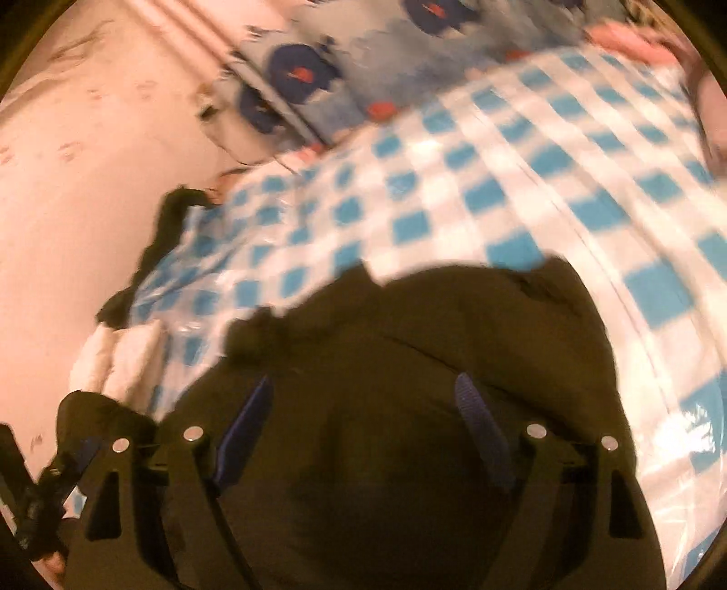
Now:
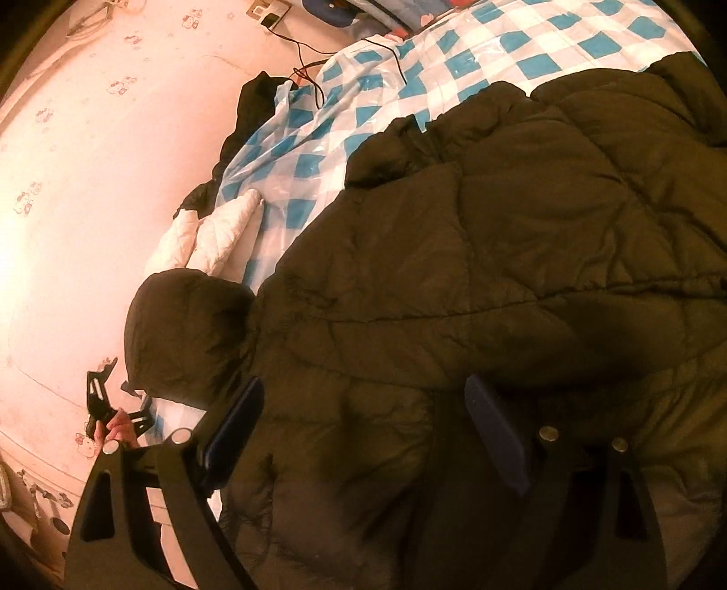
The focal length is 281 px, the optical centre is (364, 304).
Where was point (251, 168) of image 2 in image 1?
[160, 292]
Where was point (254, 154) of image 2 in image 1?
[163, 279]
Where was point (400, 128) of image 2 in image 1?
[259, 319]
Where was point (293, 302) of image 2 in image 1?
hidden
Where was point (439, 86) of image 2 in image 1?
[323, 239]
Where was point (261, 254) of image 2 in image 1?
[164, 383]
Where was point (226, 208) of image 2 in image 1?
[136, 333]
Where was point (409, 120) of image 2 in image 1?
[267, 313]
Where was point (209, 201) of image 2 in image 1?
[126, 313]
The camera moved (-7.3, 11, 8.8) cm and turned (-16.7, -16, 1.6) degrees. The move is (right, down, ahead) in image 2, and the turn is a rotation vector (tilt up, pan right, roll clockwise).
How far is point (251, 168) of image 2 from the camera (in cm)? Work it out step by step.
Same point in image 1: (160, 292)
Lens distortion: too large to triangulate
Depth ≈ 50.2 cm
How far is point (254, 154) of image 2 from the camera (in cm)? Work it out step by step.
Same point in image 1: (163, 279)
Lens distortion: too large to triangulate
Depth ≈ 49.5 cm
